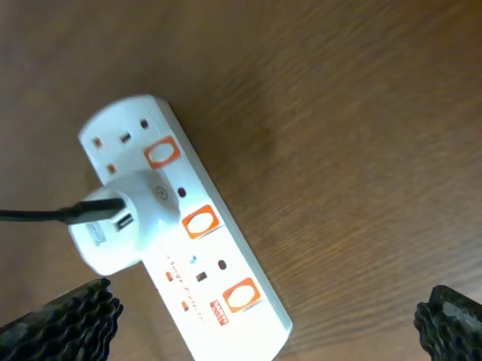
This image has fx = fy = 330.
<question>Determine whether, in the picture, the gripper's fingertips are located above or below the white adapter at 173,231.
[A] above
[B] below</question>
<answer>[B] below</answer>
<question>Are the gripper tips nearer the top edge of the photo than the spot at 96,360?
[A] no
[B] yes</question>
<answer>[B] yes</answer>
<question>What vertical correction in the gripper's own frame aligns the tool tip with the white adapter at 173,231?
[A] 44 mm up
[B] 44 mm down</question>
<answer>[B] 44 mm down</answer>
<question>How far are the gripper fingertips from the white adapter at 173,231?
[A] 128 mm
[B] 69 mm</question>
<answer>[A] 128 mm</answer>
